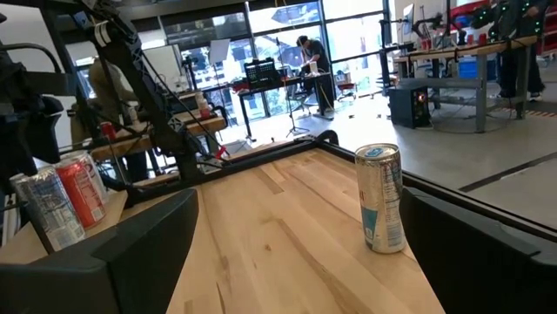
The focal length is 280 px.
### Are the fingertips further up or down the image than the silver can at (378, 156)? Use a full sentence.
The fingertips are further down in the image.

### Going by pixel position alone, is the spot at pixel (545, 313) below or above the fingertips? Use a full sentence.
In the frame, the spot at pixel (545, 313) is below the fingertips.

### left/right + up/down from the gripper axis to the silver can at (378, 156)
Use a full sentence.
To line the gripper up with the silver can at (378, 156) in its own frame, it should move 10.4 cm right and 5.7 cm down.

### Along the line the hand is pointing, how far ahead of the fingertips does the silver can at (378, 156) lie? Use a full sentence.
Projected onto the approach axis, the distance from the fingertips to the silver can at (378, 156) comes to 20.9 cm.

